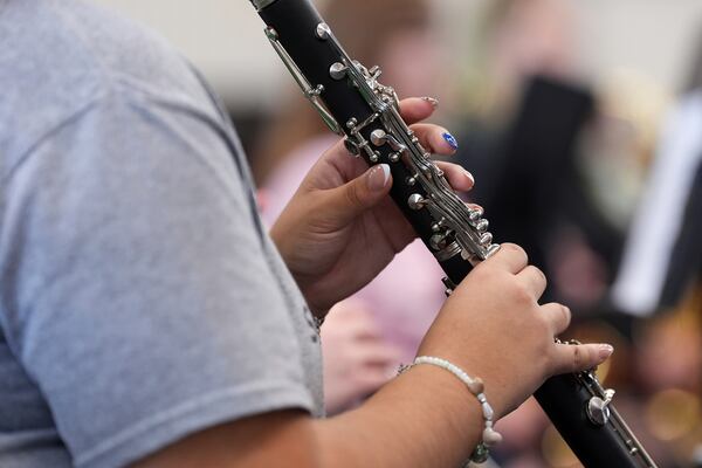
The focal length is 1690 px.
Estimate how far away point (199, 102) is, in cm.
88.3
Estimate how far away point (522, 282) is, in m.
0.985
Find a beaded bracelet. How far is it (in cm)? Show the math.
Position in the image: (481, 399)
Edges: (432, 356), (493, 445)
Span in pixels = √((493 - 432)² + (445 - 356)²) = 108 px
Actual span ≈ 6.0 cm
Distance from the camera = focal length × actual span / span in pixels = 1690 × 6.0 / 108 = 93.9 cm
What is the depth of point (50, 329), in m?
0.840
